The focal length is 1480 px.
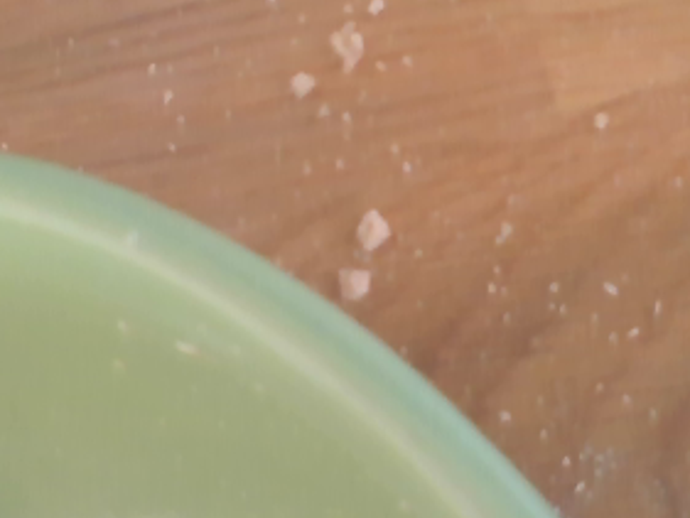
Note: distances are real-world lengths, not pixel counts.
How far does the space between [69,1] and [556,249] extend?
7.4 centimetres

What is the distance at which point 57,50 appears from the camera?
0.197 meters

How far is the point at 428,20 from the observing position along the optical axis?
0.580 ft

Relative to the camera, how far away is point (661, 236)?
6.57 inches

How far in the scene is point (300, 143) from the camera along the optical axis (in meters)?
0.183

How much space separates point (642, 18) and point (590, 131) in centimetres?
1.4

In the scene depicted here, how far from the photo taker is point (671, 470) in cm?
16.7

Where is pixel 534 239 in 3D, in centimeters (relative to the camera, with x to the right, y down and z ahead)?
(2.2, -0.2, 17.2)

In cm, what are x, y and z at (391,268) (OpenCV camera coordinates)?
(0.6, 0.1, 17.9)

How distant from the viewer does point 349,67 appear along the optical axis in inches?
7.12

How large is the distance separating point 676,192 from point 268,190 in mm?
50

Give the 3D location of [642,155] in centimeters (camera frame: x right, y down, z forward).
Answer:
(3.3, -1.2, 16.8)

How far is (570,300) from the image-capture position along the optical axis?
6.72 inches

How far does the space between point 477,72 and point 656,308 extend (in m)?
0.034

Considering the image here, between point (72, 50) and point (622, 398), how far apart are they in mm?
84

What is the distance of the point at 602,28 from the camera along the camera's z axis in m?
0.169

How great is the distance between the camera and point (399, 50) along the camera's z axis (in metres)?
0.178

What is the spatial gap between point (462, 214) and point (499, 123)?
0.45 inches
